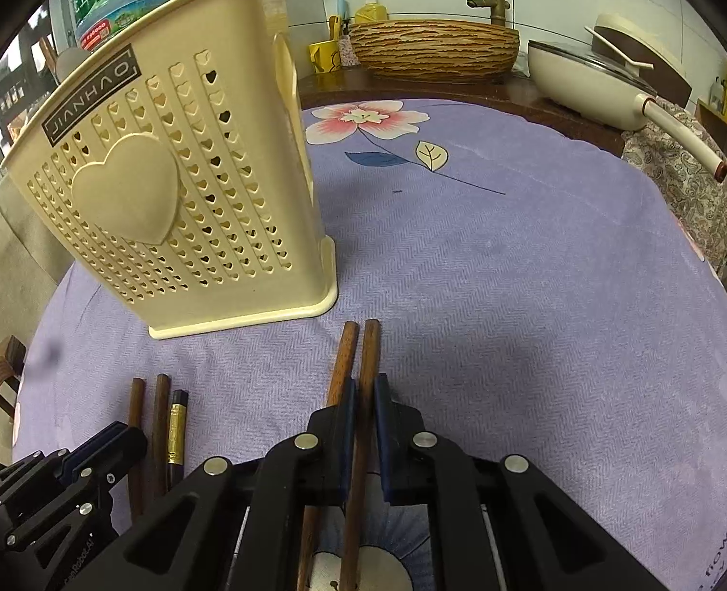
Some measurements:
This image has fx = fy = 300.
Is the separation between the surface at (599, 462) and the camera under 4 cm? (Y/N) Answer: N
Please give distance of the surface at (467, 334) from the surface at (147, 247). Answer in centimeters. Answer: 15.6 cm
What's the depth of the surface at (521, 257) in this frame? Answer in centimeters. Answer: 16.2 cm
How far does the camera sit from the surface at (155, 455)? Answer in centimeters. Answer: 10.9 cm
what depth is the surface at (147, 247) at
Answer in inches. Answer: 4.1 in
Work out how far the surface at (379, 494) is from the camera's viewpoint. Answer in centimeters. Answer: 9.9 cm
